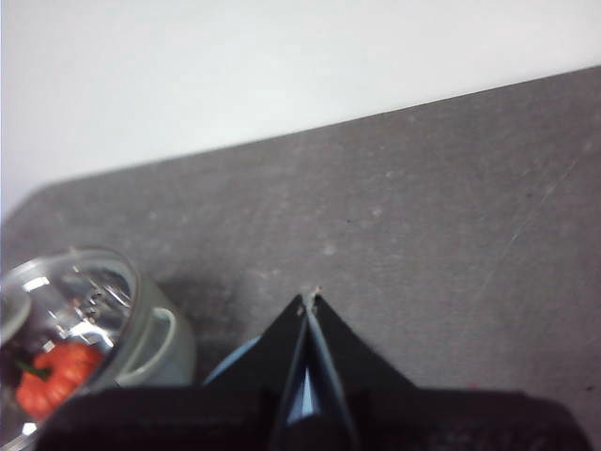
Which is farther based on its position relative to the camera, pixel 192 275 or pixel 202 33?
pixel 202 33

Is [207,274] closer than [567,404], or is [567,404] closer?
[567,404]

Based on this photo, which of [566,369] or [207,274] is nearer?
[566,369]

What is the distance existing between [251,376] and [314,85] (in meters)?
0.729

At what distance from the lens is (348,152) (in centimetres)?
70.1

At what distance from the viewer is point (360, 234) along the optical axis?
55.0cm

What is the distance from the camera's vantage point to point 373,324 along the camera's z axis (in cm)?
44.5

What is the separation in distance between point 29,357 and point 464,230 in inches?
19.68

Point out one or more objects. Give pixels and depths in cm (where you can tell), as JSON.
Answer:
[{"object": "orange pumpkin", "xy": [59, 377], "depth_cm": 38.1}, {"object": "plate", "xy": [230, 361]}]

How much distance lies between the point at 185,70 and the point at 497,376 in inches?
27.27

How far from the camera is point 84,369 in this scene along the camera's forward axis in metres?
0.386

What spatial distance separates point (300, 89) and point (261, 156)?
0.139m

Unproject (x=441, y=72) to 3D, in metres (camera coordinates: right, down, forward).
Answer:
(0.223, -0.252, 0.709)

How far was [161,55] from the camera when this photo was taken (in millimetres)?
760

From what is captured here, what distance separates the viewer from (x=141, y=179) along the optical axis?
866 millimetres

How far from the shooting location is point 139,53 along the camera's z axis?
2.499 feet

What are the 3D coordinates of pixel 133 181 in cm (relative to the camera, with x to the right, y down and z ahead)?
(-35.7, -8.7, 86.9)

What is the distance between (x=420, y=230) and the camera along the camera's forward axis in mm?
523
